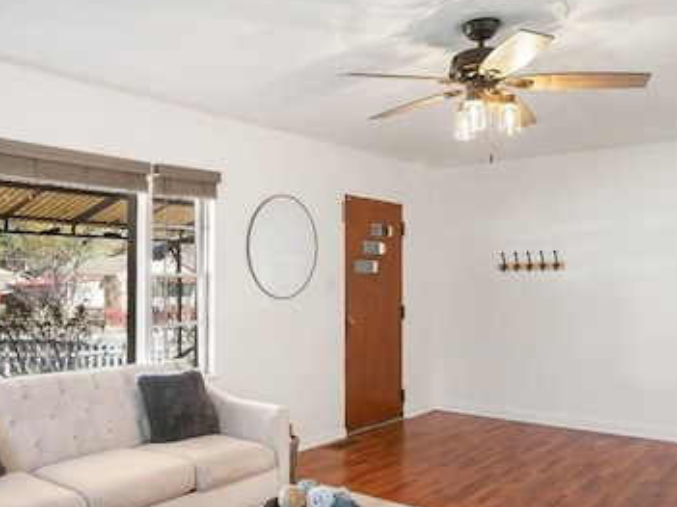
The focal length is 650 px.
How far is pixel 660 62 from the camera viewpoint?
3626mm

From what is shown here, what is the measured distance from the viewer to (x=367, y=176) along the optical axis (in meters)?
5.92

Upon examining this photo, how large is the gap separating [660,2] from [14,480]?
11.1 ft

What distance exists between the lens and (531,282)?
627 centimetres

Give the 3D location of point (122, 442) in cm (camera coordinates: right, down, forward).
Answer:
(-116, 101, 334)

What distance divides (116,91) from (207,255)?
4.02 ft

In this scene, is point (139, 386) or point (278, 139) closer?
point (139, 386)

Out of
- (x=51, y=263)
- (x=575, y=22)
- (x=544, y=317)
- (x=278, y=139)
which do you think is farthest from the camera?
(x=544, y=317)

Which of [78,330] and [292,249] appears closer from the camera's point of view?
[78,330]

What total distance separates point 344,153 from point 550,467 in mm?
2962

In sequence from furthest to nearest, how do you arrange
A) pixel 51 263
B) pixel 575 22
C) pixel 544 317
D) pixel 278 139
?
pixel 544 317
pixel 278 139
pixel 51 263
pixel 575 22

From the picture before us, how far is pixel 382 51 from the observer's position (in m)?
3.32

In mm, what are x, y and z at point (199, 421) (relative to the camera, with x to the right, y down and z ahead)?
(-784, 946, 3557)

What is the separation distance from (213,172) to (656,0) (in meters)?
2.71

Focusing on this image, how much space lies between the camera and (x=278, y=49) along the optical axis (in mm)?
3258

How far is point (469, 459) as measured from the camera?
15.8 feet

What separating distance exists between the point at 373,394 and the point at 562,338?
180 centimetres

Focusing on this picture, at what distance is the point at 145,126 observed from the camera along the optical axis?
4042 millimetres

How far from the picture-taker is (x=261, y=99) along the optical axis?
13.6 feet

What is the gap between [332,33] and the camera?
3.08m

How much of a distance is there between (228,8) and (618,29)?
1759 millimetres

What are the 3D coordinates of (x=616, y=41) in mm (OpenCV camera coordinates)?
(1309, -1000, 3265)

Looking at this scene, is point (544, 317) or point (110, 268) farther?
point (544, 317)
